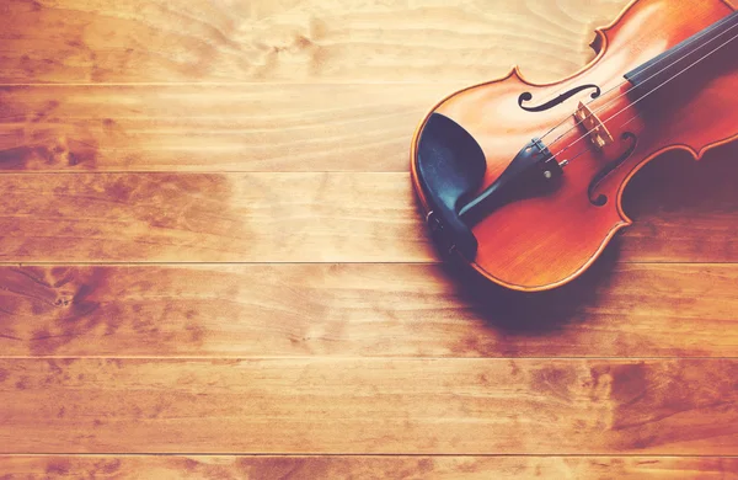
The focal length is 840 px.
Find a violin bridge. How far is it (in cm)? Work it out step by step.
Pixel: (593, 127)
Opposite edges: (579, 102), (607, 145)
Apparent size = sqrt((607 - 579)^2 + (145 - 102)^2) = 51 px
Real size: about 4.3 cm
Distance from the camera = focal length * real size / apparent size = 840 * 4.3 / 51 = 70.8 cm
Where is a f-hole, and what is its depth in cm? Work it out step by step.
Pixel: (557, 99)
Opposite edges: (518, 105), (600, 90)
Apparent size = sqrt((600 - 518)^2 + (105 - 90)^2) = 83 px
Real size: about 7.3 cm
Distance from the camera = focal length * real size / apparent size = 840 * 7.3 / 83 = 73.9 cm
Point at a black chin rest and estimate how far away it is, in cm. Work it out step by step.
Pixel: (449, 180)
Opposite edges: (442, 115), (464, 257)
Apparent size = sqrt((464 - 442)^2 + (257 - 115)^2) = 144 px
Real size: about 12.6 cm
Distance from the camera = focal length * real size / apparent size = 840 * 12.6 / 144 = 73.5 cm
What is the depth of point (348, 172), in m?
0.798
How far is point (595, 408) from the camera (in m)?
0.777
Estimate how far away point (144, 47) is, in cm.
82.1
